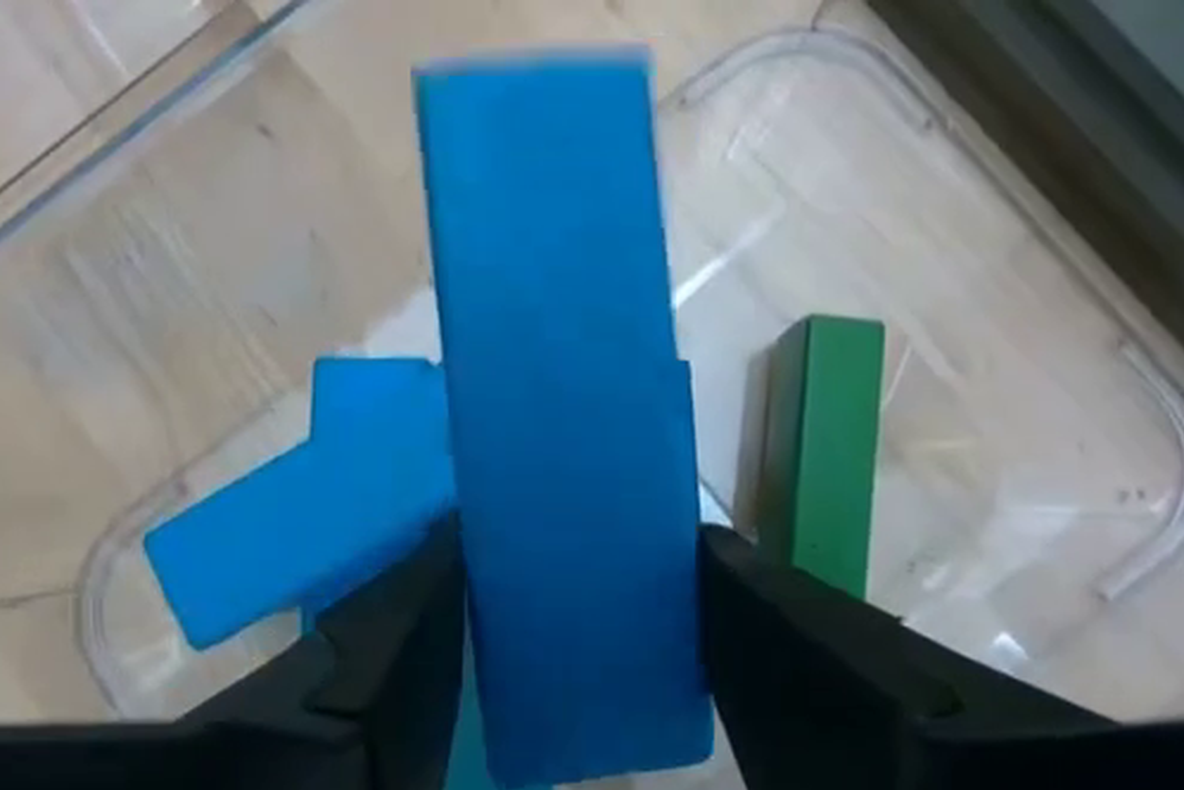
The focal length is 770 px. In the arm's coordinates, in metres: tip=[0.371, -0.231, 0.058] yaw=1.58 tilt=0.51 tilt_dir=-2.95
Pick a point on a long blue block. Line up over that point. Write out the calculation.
Long blue block: at (554, 404)
Going straight down, the gripper lands at: (583, 561)
Offset right in the picture ≈ -0.003 m
Offset up in the picture ≈ 0.019 m
Picture right, in the arm's axes = (cos(yaw), sin(yaw)) = (cos(1.58), sin(1.58)) = (-0.009, 1.000)
Picture up, in the arm's axes = (-sin(yaw), cos(yaw)) = (-1.000, -0.009)
Move = offset right × picture right + offset up × picture up = -0.003 × (-0.009, 1.000) + 0.019 × (-1.000, -0.009) = (-0.019, -0.003) m
Goal = tip + move = (0.371, -0.231) + (-0.019, -0.003) = (0.352, -0.234) m
Distance to move = √((-0.019)² + (-0.003)²) = 0.019 m
Already lined up (within 0.02 m)? 0.019 < 0.02, so yes
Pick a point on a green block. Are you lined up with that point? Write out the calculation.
Green block: at (826, 451)
Going straight down, the gripper lands at: (583, 561)
Offset right in the picture ≈ 0.045 m
Offset up in the picture ≈ 0.019 m
Picture right, in the arm's axes = (cos(yaw), sin(yaw)) = (cos(1.58), sin(1.58)) = (-0.009, 1.000)
Picture up, in the arm's axes = (-sin(yaw), cos(yaw)) = (-1.000, -0.009)
Move = offset right × picture right + offset up × picture up = 0.045 × (-0.009, 1.000) + 0.019 × (-1.000, -0.009) = (-0.019, 0.045) m
Goal = tip + move = (0.371, -0.231) + (-0.019, 0.045) = (0.352, -0.186) m
Distance to move = √((-0.019)² + 0.045²) = 0.049 m
Lined up (within 0.02 m)? 0.049 ≥ 0.02, so no
